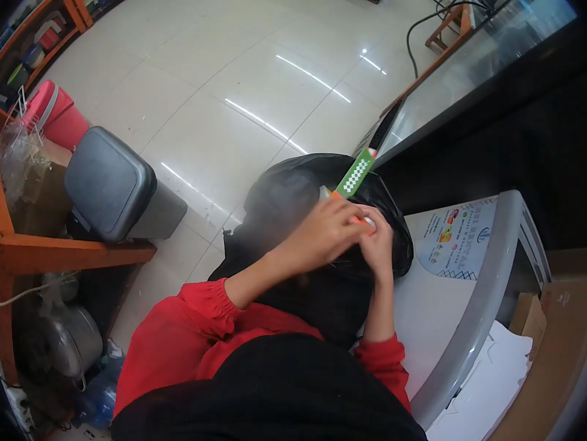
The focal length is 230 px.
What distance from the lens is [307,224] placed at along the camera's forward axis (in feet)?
1.01

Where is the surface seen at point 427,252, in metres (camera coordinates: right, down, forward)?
(0.348, 0.084, 0.513)

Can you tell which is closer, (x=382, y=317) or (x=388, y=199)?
(x=382, y=317)

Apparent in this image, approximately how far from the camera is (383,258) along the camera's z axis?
1.166 feet

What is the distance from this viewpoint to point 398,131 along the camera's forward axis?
27.26 inches

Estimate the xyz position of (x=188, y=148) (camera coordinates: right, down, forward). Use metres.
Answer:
(-0.505, -0.345, 0.970)

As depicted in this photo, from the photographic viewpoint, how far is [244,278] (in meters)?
0.31

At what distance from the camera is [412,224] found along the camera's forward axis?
0.68 meters

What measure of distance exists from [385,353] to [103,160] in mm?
812

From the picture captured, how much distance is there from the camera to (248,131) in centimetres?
101.0

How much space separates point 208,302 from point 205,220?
0.73m

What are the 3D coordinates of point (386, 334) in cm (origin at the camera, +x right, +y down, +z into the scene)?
(16.5, 20.2, 34.1)

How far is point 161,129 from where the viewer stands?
96.1 cm

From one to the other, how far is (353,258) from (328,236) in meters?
0.22

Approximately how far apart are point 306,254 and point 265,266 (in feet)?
0.20

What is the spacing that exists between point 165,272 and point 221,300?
0.75 m

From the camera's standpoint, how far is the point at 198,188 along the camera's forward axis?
0.97m

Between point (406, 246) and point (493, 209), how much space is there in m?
0.25

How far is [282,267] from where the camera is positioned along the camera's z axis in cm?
29.7
